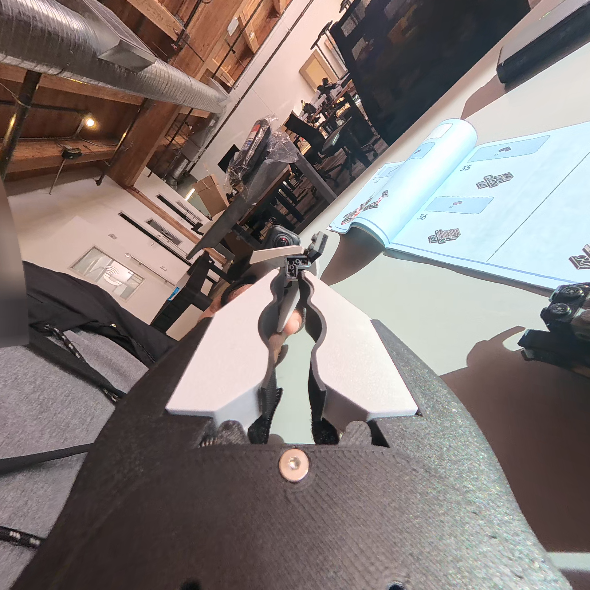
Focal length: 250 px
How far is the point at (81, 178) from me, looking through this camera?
4.46 metres
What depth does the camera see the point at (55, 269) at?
3.36 metres
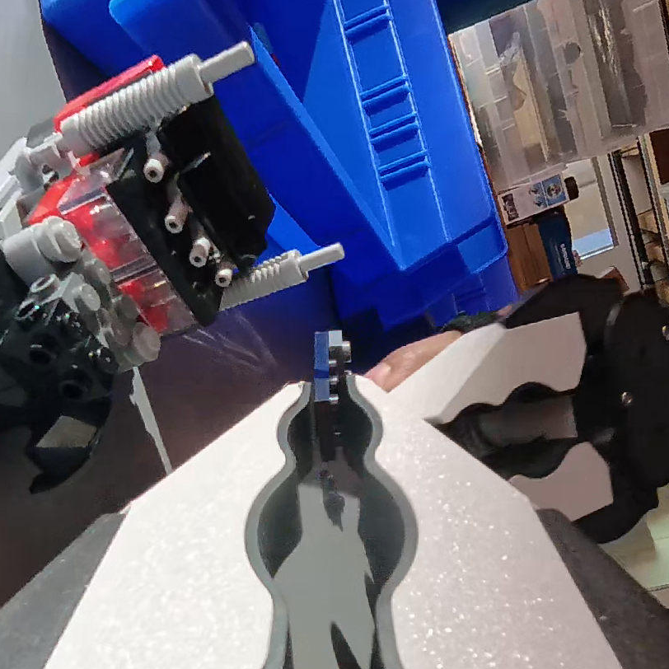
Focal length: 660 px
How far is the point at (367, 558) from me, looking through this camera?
0.31 metres
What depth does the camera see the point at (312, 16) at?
0.42 metres
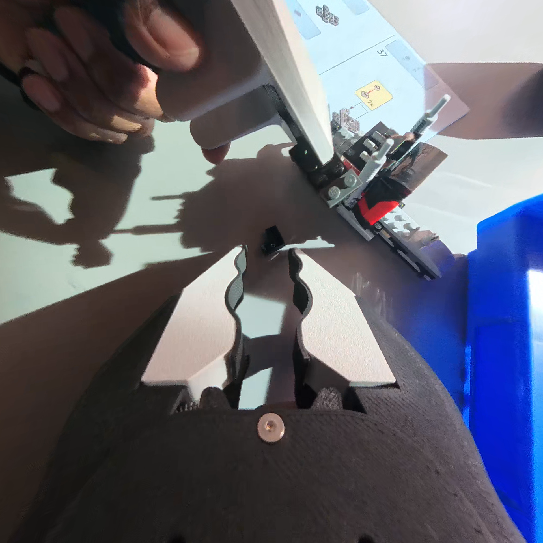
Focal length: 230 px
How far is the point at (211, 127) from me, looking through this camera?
0.12 metres
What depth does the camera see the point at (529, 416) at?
0.10 metres
